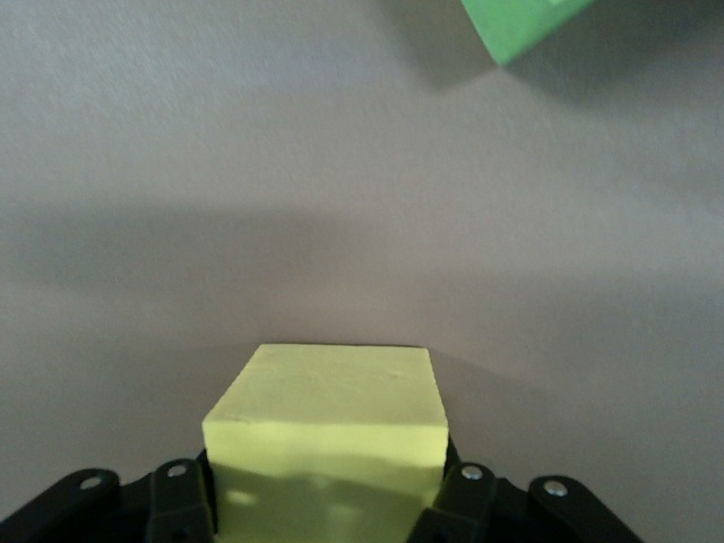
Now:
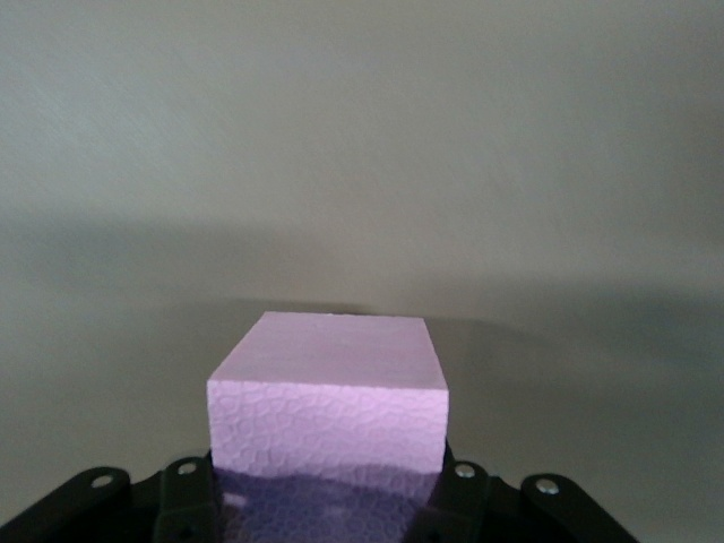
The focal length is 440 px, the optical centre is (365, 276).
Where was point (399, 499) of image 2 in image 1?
moved
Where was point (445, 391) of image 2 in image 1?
moved
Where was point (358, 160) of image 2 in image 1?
out of view
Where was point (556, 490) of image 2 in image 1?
on the gripper
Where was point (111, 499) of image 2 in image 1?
on the gripper
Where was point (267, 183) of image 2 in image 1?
out of view
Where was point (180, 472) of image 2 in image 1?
on the gripper
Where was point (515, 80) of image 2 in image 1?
out of view
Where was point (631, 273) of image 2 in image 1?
out of view
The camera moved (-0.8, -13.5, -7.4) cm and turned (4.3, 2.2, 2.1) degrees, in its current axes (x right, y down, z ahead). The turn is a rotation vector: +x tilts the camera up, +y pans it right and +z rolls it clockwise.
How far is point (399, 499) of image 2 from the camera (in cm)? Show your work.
Same point in image 1: it moved, so can't triangulate
Depth by eye ≈ 11.0 cm
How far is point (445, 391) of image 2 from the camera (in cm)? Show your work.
Same point in image 1: it moved, so can't triangulate
Depth by eye ≈ 10.7 cm
